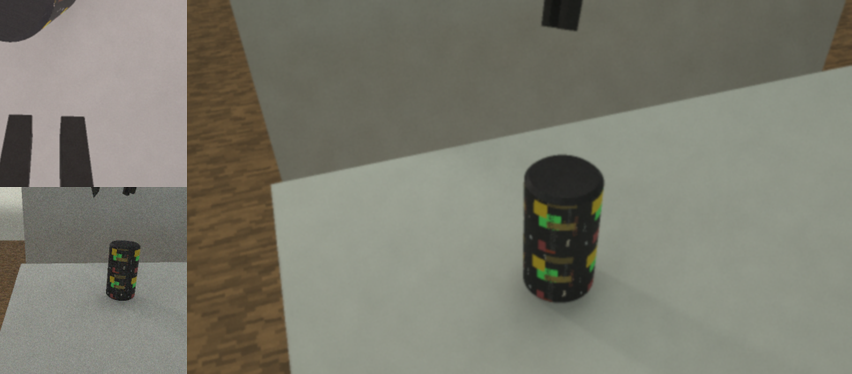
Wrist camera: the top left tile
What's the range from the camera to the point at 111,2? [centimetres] 33.0 cm
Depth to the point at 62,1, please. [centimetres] 24.8 cm
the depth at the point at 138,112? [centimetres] 36.9 cm
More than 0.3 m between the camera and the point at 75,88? yes
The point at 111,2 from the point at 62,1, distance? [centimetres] 9.3 cm
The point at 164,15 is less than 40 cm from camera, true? yes
